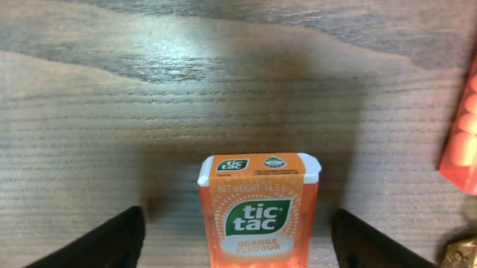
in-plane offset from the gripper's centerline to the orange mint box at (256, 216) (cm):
0.8 to the right; 1.9 up
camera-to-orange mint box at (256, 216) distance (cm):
7.5
